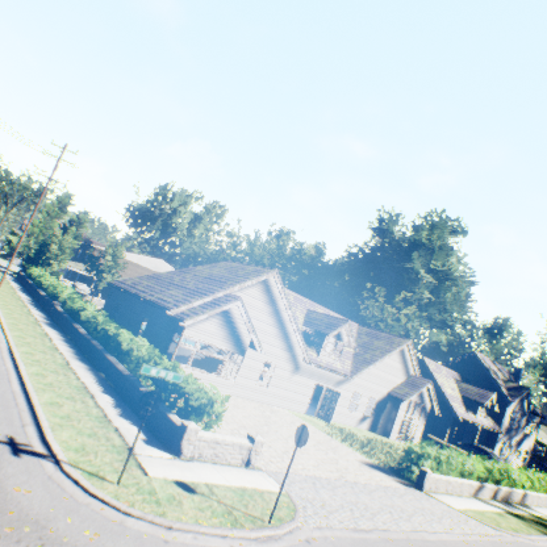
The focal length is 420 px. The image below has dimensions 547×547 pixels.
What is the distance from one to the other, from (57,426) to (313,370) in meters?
20.0

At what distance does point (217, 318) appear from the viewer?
22.0 m

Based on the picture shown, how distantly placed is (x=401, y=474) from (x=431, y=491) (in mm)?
1456

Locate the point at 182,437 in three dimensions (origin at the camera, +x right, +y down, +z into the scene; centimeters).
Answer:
(-252, 455, 1148)

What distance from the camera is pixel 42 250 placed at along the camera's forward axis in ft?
141

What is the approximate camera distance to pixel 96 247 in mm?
62769

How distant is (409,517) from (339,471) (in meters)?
3.35

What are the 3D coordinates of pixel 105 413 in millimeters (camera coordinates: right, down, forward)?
(-5081, 4286, 12562)

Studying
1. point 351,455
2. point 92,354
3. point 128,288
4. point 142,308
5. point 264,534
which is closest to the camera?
point 264,534

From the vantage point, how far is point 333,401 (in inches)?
1129

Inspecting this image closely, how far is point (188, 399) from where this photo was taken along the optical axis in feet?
43.4

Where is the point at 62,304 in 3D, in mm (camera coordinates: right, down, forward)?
(-14287, 2191, 28088)

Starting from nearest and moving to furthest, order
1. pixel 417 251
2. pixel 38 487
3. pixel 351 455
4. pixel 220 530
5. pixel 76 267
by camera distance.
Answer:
pixel 38 487 < pixel 220 530 < pixel 351 455 < pixel 76 267 < pixel 417 251

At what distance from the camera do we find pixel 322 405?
28.9 metres

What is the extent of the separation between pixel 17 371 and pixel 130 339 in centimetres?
504

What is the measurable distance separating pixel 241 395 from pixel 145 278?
34.5 feet

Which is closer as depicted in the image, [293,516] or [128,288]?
[293,516]

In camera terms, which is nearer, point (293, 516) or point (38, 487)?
point (38, 487)

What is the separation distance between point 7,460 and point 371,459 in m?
18.4

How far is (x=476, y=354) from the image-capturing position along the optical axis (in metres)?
51.0

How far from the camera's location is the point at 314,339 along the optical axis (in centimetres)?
2960

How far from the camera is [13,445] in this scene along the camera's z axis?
868cm
